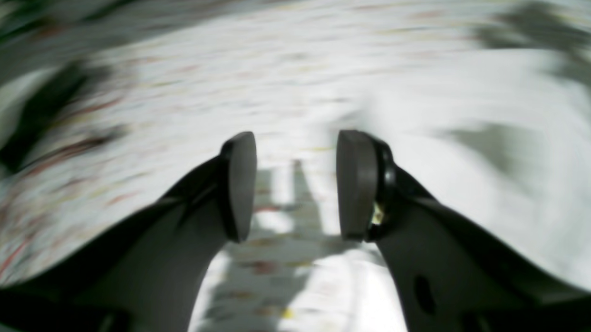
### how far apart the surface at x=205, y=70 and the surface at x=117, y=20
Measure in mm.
213

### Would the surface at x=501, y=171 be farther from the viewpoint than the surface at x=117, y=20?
Nope.

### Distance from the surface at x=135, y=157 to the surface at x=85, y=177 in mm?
68

